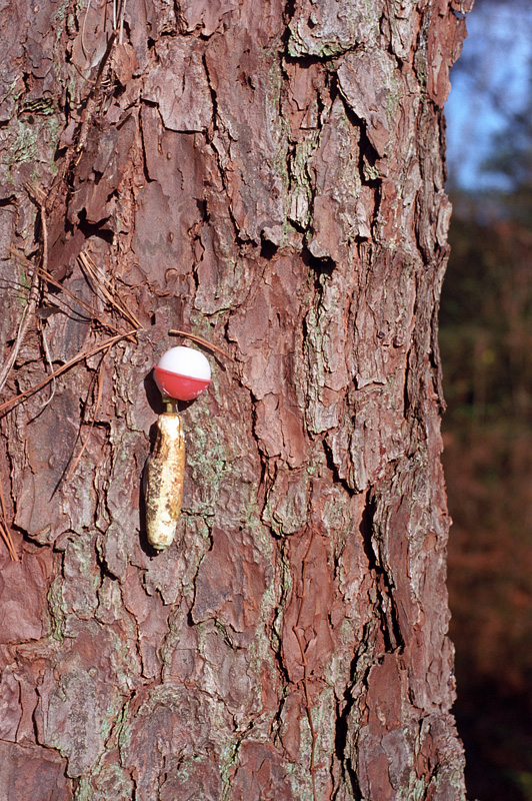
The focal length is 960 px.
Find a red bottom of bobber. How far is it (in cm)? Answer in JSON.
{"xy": [179, 384], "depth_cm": 56.0}
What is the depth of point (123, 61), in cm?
57.3
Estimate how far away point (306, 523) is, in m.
0.607
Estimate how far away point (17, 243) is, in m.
0.592
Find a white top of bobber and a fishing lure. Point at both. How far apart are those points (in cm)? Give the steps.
White top of bobber: at (186, 362), depth ≈ 55.9 cm
Fishing lure: at (170, 442), depth ≈ 57.3 cm
Gap in the image plane ≈ 4.8 cm
Depth gap = 57.3 - 55.9 = 1.4 cm
Total distance = sqrt(gap in the image plane^2 + depth gap^2) = sqrt(4.8^2 + 1.4^2) = 5.0 cm
